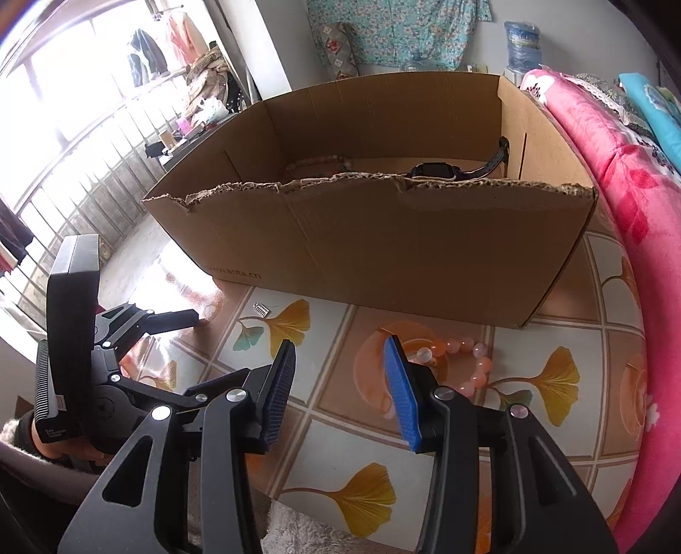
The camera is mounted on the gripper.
**Question:** Tell me the distance from the viewpoint to the spot at pixel column 535, row 210. A rough figure will do. Say it as you would aloud.
**Answer:** eight centimetres

**Question:** Range to the spot at pixel column 524, row 177? A rough figure will do. Say it as you would aloud.
**Answer:** fifteen centimetres

**Question:** delta depth the spot at pixel column 398, row 168 vs the spot at pixel column 349, row 426? A rough figure will do. Say it as you would aloud.
**Answer:** fourteen centimetres

**Question:** I need to know which is nearer the camera, the spot at pixel column 178, row 261 or the spot at pixel column 272, row 274.
**Answer:** the spot at pixel column 272, row 274

**Question:** Measure the straight-line distance from the spot at pixel column 524, row 177 to the spot at pixel column 398, row 168. A rough figure will do. Say it as you would aloud.
**Answer:** sixteen centimetres

**Question:** Guess how far the spot at pixel column 527, row 298 is from the lens. A rough figure will do. Say it as you would aloud.
**Answer:** twelve centimetres

**Question:** Say how far the spot at pixel column 535, row 210 is from the spot at pixel column 272, row 274. A rough figure will do. Say it as you would aloud.
**Answer:** eighteen centimetres

**Question:** I need the actual distance from the spot at pixel column 349, row 426 to the spot at pixel column 178, row 261, not the on-screen one. A rough figure will do. Say it as you would aloud.
**Answer:** twenty-nine centimetres

